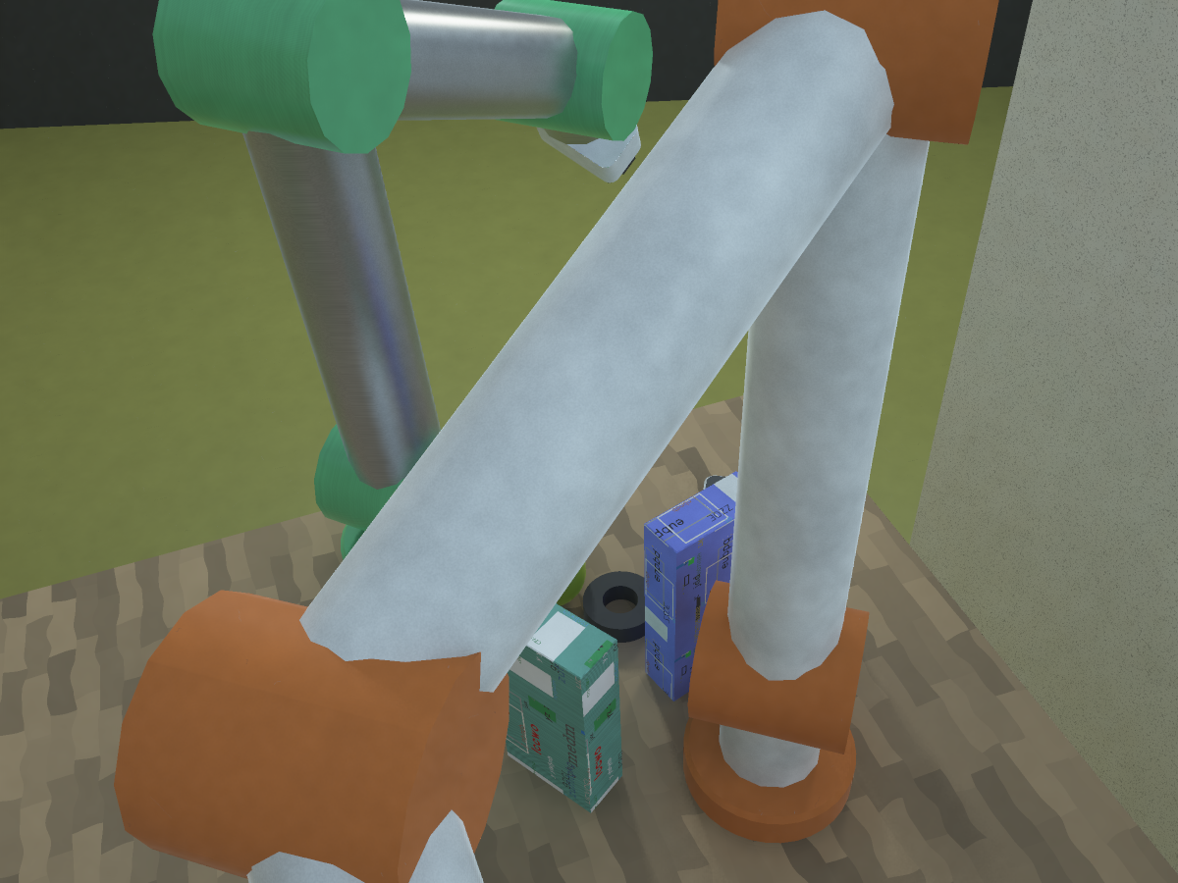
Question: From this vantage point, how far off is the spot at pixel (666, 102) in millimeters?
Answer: 3681 mm

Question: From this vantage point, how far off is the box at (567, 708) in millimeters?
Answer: 761 mm

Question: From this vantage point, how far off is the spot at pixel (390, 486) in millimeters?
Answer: 925 mm

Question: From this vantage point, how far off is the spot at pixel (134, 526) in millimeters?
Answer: 2263 mm

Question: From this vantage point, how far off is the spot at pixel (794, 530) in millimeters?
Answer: 634 mm

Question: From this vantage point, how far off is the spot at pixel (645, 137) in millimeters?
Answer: 3491 mm

